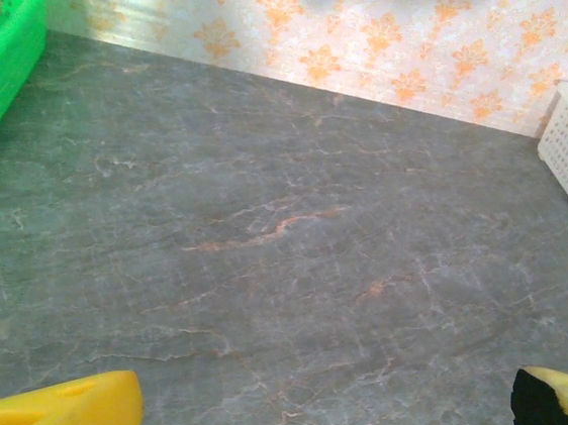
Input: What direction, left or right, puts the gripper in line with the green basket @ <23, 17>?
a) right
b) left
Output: b) left
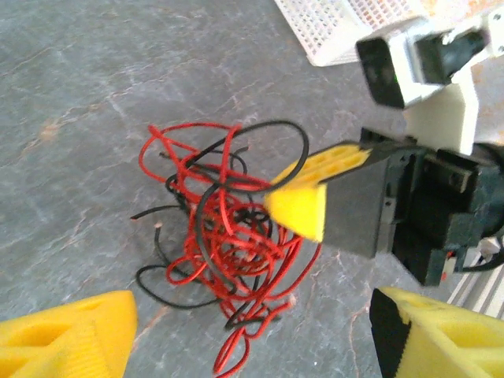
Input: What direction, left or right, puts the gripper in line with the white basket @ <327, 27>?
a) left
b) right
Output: b) right
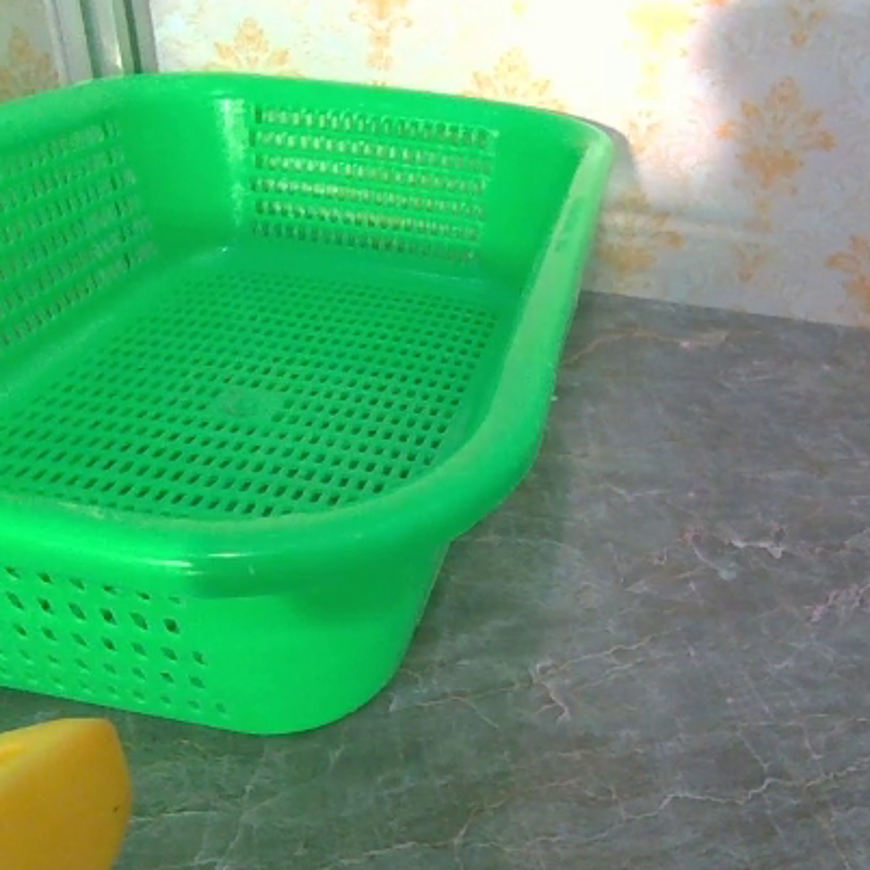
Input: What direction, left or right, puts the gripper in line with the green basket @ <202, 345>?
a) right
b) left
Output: b) left
